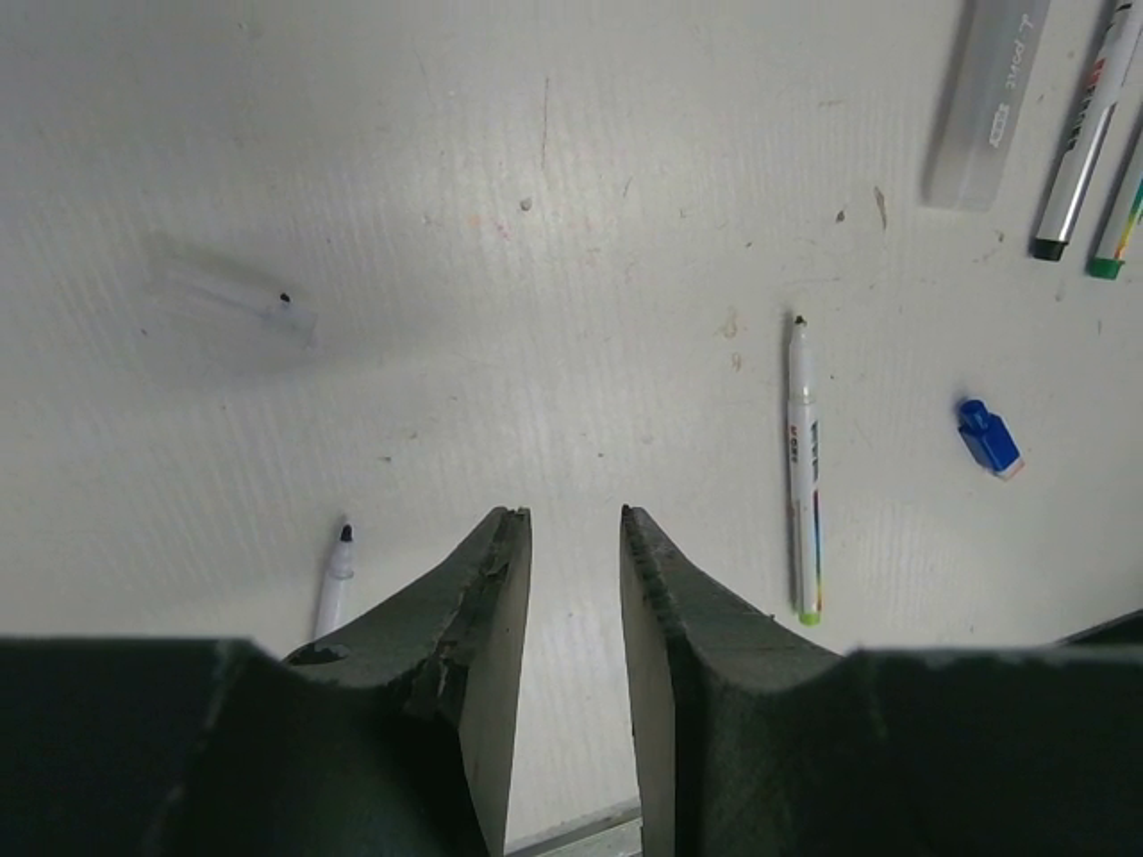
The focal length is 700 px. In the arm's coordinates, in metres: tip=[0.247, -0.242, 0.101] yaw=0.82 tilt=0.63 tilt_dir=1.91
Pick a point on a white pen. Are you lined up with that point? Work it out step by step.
White pen: at (804, 400)
Going straight down, the gripper lands at: (490, 410)
Offset right in the picture ≈ 0.113 m
Offset up in the picture ≈ -0.004 m
Picture right, in the arm's axes = (cos(yaw), sin(yaw)) = (cos(0.82), sin(0.82)) = (0.682, 0.731)
Picture up, in the arm's axes = (-sin(yaw), cos(yaw)) = (-0.731, 0.682)
Move = offset right · picture right + offset up · picture up = 0.113 · (0.682, 0.731) + (-0.004) · (-0.731, 0.682) = (0.080, 0.080) m
Goal = tip + move = (0.247, -0.242) + (0.080, 0.080) = (0.327, -0.162) m
Length of the move = √(0.080² + 0.080²) = 0.113 m
Lined up (within 0.02 m)? 0.113 ≥ 0.02, so no
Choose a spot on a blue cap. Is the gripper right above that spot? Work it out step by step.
Blue cap: at (986, 436)
Going straight down, the gripper lands at: (490, 410)
Offset right in the picture ≈ 0.198 m
Offset up in the picture ≈ -0.025 m
Picture right, in the arm's axes = (cos(yaw), sin(yaw)) = (cos(0.82), sin(0.82)) = (0.682, 0.731)
Picture up, in the arm's axes = (-sin(yaw), cos(yaw)) = (-0.731, 0.682)
Move = offset right · picture right + offset up · picture up = 0.198 · (0.682, 0.731) + (-0.025) · (-0.731, 0.682) = (0.153, 0.128) m
Goal = tip + move = (0.247, -0.242) + (0.153, 0.128) = (0.400, -0.114) m
Length of the move = √(0.153² + 0.128²) = 0.199 m
Lined up (within 0.02 m)? 0.199 ≥ 0.02, so no
